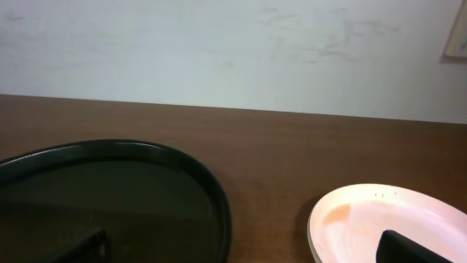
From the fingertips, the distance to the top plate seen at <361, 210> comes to 295 millimeters.
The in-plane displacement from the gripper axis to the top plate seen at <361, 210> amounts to 147 millimeters to the right and 150 millimeters down.
